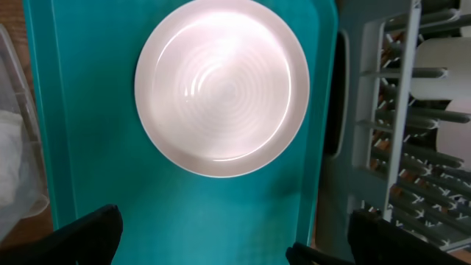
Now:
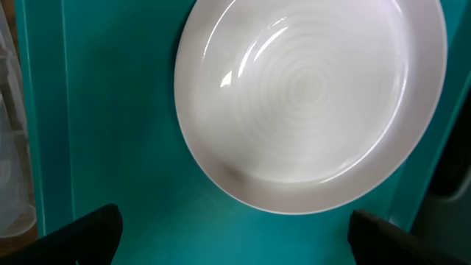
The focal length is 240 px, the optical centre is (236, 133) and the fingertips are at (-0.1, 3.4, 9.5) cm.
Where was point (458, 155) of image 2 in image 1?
[334, 125]
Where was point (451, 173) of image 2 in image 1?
[333, 138]
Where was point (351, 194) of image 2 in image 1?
[272, 156]
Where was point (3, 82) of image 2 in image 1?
[22, 109]
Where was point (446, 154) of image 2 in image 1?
[329, 126]
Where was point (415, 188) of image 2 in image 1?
[315, 151]
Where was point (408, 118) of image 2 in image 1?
[296, 103]
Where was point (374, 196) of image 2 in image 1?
[292, 161]
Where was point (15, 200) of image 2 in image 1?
[32, 190]
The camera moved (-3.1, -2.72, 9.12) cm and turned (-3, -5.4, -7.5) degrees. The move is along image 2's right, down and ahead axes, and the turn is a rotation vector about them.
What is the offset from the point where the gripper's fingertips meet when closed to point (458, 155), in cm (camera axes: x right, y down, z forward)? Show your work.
Match in image 1: (334, 125)
Lens distortion: small
Without the rotation = (334, 125) rotated by (3, 5.4, 7.5) degrees = (363, 127)
Parallax in x = 363 - 458 = -95 px
Pixels from centre = 363 - 236 = 127 px
Depth = (focal length · move right - pixels from centre · move ahead) / parallax = (240 · (-3.1) - 127 · 9.12) / (-95) = (-744 - 1158.24) / (-95) = -1902.24 / (-95) = 20.0 cm
Right of the camera ≈ 18.7 cm
Down from the camera ≈ 1.9 cm
From the fingertips = (right, down, depth) - fingertips = (18.7, 1.9, 20.0) - (-0.1, 3.4, 9.5) = (18.8, -1.5, 10.5) cm
If I closed now, would that point be between the fingertips? no
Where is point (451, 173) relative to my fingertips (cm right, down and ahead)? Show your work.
Match in image 1: (333, 138)
Lens distortion: small
Without the rotation = (333, 138) rotated by (3, 5.4, 7.5) degrees = (360, 140)
Parallax in x = 360 - 451 = -91 px
Pixels from centre = 360 - 236 = 124 px
Depth = (focal length · move right - pixels from centre · move ahead) / parallax = (240 · (-3.1) - 124 · 9.12) / (-91) = (-744 - 1130.88) / (-91) = -1874.88 / (-91) = 20.6 cm
Right of the camera ≈ 18.7 cm
Down from the camera ≈ 3.4 cm
From the fingertips = (right, down, depth) - fingertips = (18.7, 3.4, 20.6) - (-0.1, 3.4, 9.5) = (18.8, 0.0, 11.1) cm
If I closed now, would that point be between the fingertips? no
